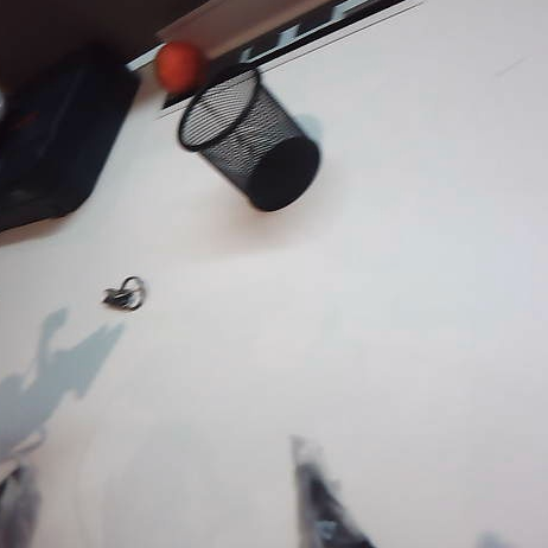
Question: In image terms, is the black basket located at (235, 123) left of the end effector?
Answer: no

Question: What's the approach-axis offset to the black basket located at (235, 123) from the fingertips (centimetres)?
Answer: 35.1 cm

